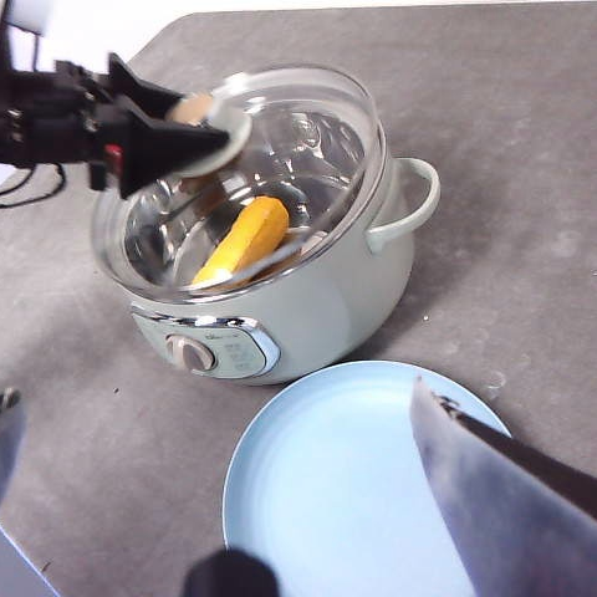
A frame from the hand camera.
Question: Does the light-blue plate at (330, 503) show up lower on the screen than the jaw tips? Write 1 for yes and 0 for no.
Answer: 1

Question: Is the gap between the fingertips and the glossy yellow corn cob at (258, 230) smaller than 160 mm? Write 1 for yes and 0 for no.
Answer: 0

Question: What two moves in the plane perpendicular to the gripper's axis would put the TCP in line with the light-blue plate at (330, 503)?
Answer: 75 mm right; 201 mm down

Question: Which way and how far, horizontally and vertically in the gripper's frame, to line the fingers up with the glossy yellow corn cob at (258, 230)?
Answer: 31 mm right; 46 mm down

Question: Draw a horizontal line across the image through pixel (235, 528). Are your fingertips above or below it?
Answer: above

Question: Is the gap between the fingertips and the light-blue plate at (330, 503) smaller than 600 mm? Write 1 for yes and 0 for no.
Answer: 1

